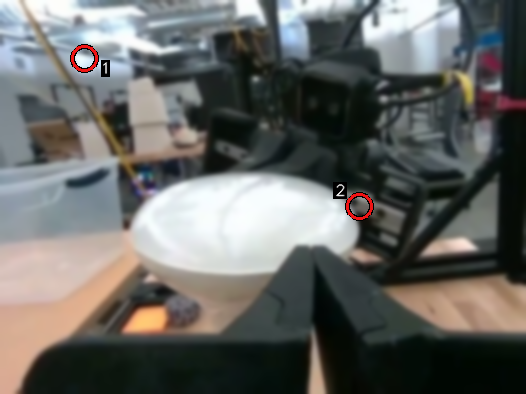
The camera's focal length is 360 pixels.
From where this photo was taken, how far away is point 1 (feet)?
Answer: From the viewpoint of this photo, point 1 is 15.8 ft away.
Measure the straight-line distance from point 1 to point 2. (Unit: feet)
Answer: The real-world distance between point 1 and point 2 is approximately 18.1 ft.
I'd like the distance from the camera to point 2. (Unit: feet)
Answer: From the viewpoint of this photo, point 2 is 0.8 ft away.
